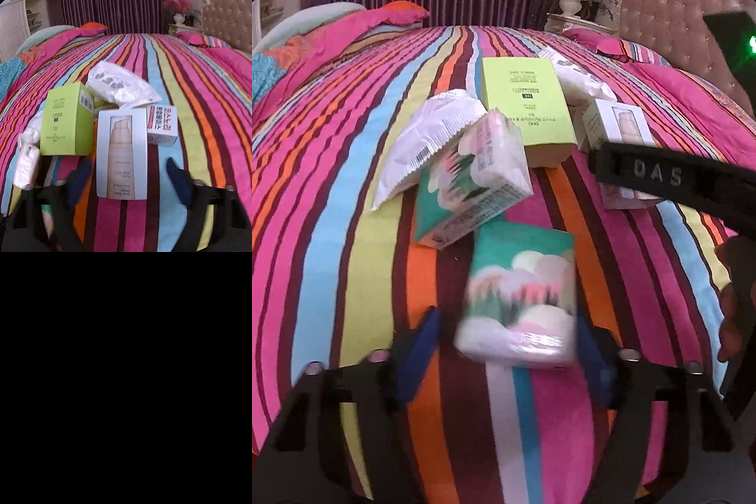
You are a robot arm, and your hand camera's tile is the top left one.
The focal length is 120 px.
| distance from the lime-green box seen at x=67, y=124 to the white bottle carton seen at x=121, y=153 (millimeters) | 67 |
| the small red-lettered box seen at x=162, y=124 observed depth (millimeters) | 136 |
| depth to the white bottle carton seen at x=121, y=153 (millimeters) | 109 |
